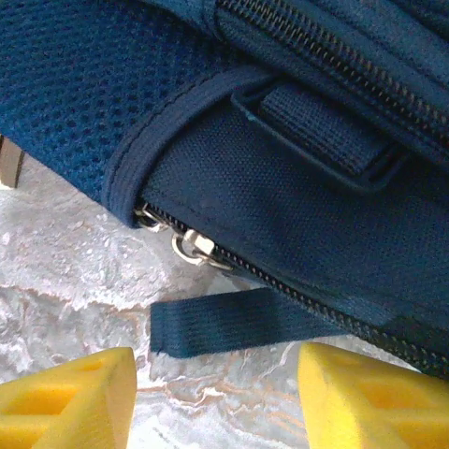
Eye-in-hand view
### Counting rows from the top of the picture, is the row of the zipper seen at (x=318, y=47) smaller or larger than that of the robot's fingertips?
The row number is smaller for the zipper seen at (x=318, y=47).

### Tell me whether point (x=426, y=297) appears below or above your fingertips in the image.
In the image, point (x=426, y=297) is above the fingertips.

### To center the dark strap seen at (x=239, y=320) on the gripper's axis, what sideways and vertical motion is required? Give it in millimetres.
You'd move 10mm right and 33mm down.

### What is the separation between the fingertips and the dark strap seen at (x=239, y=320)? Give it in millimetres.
My estimate: 65mm.

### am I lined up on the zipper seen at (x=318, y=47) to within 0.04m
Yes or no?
No.

